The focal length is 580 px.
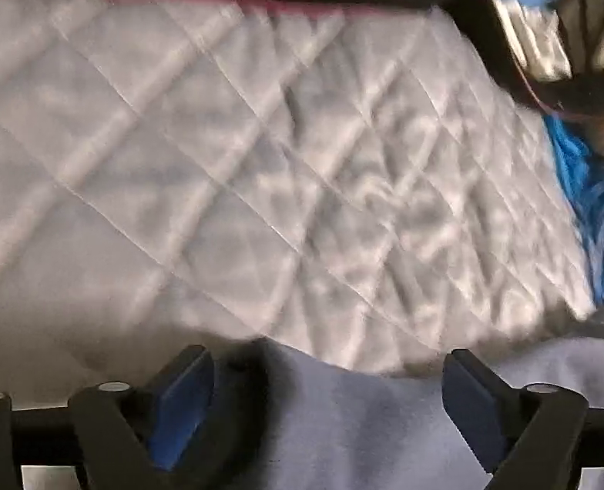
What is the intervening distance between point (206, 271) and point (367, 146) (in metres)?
0.141

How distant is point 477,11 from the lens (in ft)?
1.385

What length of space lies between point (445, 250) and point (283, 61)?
144 millimetres

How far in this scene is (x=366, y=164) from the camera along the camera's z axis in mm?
321

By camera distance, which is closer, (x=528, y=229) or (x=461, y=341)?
(x=461, y=341)

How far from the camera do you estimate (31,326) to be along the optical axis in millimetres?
172

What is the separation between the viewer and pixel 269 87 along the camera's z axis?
0.296m

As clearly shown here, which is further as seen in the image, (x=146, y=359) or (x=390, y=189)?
(x=390, y=189)

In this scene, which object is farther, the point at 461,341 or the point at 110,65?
the point at 461,341

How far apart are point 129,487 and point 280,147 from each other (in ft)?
0.750

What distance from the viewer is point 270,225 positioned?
0.260 m

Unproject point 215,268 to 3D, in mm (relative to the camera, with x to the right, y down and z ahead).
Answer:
(-35, 10, 230)

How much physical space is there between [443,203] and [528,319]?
10.5 cm

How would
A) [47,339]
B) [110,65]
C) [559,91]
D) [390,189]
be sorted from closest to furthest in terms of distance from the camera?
[47,339] < [110,65] < [390,189] < [559,91]

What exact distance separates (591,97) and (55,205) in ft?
1.720

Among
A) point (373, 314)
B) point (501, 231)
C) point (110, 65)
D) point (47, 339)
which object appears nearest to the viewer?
point (47, 339)

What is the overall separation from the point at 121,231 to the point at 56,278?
34mm

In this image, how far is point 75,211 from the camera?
19.9 centimetres

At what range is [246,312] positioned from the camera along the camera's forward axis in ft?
0.757

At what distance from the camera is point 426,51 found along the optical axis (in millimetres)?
378

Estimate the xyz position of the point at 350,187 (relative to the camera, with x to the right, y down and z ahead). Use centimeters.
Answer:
(2.6, -3.1, 30.7)

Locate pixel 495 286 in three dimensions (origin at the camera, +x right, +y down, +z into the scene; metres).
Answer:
(0.124, 0.027, 0.358)

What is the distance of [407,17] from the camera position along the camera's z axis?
14.61 inches
